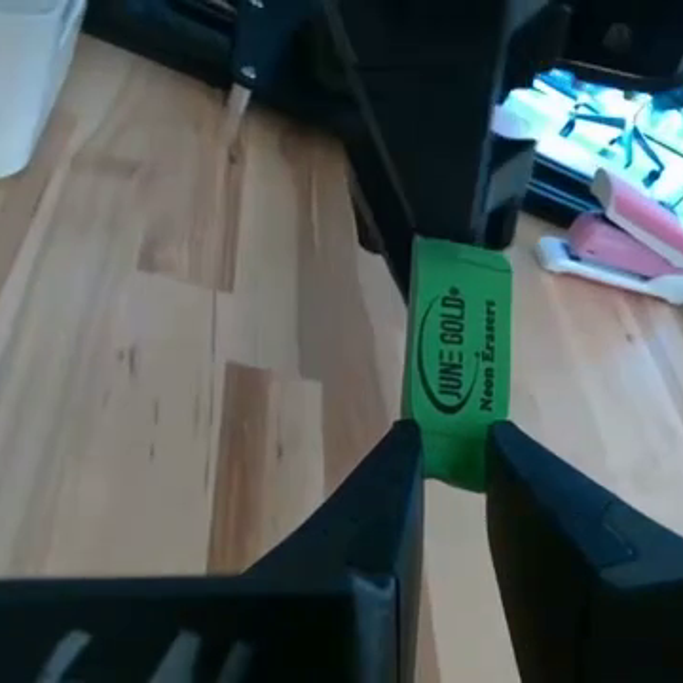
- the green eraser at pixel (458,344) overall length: 4.7 centimetres
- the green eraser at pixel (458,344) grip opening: 2.0 centimetres
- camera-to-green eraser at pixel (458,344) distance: 11.9 centimetres
